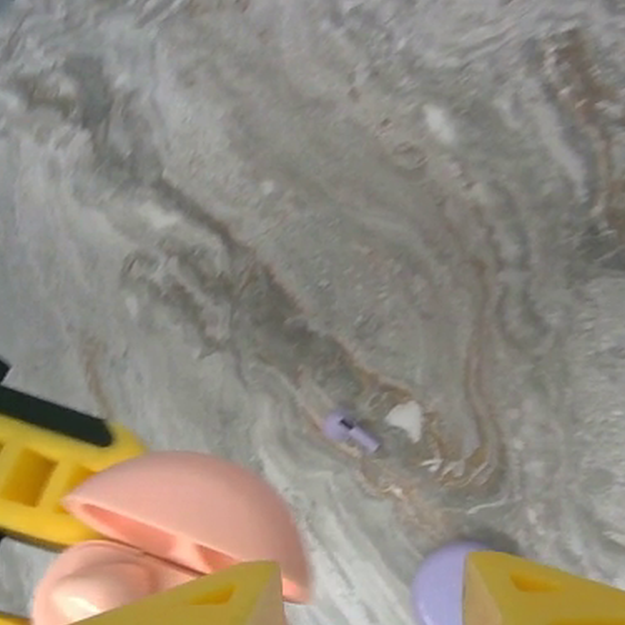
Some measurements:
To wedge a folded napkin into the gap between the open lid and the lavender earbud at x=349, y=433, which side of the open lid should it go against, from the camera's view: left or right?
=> right
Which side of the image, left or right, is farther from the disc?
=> left
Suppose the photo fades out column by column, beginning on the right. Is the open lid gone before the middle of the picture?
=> no
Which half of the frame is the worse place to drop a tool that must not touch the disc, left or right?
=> right
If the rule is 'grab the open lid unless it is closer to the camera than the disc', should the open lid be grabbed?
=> no
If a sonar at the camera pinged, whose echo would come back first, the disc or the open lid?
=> the open lid
